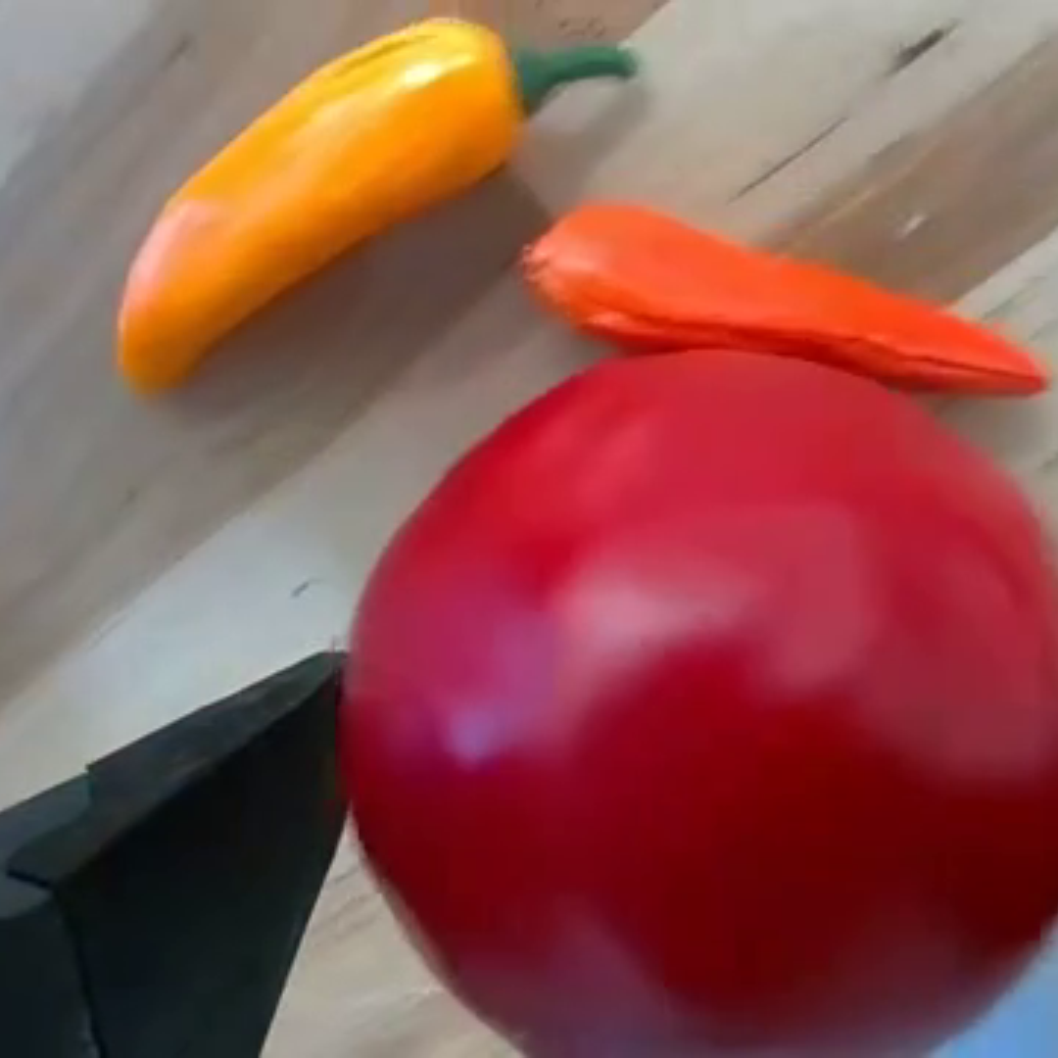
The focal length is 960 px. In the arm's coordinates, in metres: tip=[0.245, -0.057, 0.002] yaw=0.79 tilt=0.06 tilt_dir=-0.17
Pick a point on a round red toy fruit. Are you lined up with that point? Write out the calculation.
Round red toy fruit: pixel (730, 718)
Where the gripper would land: (711, 703)
Gap right in the picture ~ -0.003 m
Gap up in the picture ~ 0.018 m
Picture right, in the arm's axes = (cos(yaw), sin(yaw)) = (cos(0.79), sin(0.79)) = (0.704, 0.710)
Picture up, in the arm's axes = (-sin(yaw), cos(yaw)) = (-0.710, 0.704)
Move = gap right * picture right + gap up * picture up = -0.003 * (0.704, 0.710) + 0.018 * (-0.710, 0.704) = (-0.015, 0.011) m
Goal = tip + move = (0.245, -0.057) + (-0.015, 0.011) = (0.230, -0.046) m
Distance to move = sqrt((-0.015)**2 + 0.011**2) = 0.019 m
Lined up (within 0.02 m)? 0.019 < 0.02, so yes
